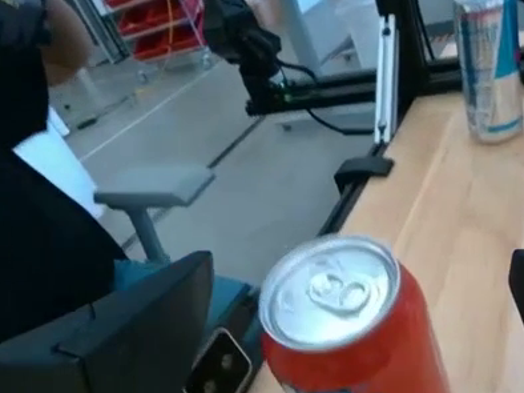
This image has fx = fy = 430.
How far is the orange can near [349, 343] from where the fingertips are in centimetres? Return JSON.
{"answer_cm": 4.1}
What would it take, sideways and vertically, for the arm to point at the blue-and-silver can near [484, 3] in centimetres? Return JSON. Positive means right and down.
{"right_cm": 11.9, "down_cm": -7.6}
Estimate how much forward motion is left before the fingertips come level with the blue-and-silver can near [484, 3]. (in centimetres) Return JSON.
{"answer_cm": 28.8}
